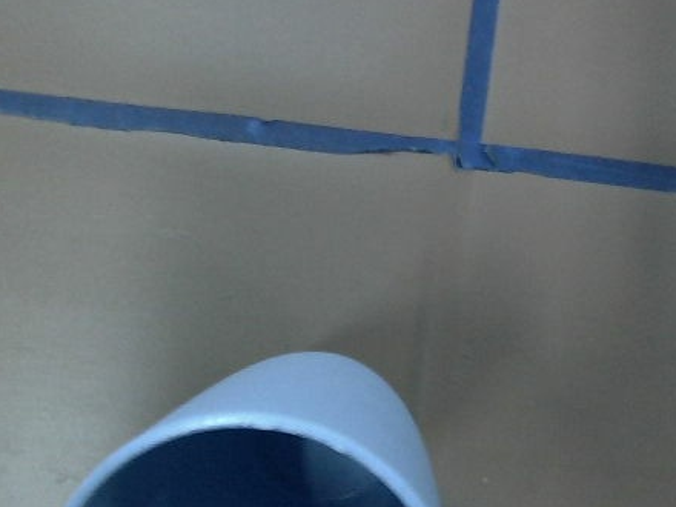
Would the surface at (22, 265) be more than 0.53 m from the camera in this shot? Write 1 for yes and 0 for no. 0
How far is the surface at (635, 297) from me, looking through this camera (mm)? The surface at (635, 297) sits 256 mm from the camera.
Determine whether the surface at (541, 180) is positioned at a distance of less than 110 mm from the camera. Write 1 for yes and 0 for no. 0
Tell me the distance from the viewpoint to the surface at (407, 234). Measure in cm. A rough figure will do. In this image, the depth of the surface at (407, 234) is roughly 26 cm.
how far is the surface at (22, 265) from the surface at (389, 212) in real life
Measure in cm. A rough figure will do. Measured point to point, the surface at (389, 212) and the surface at (22, 265) are 13 cm apart.
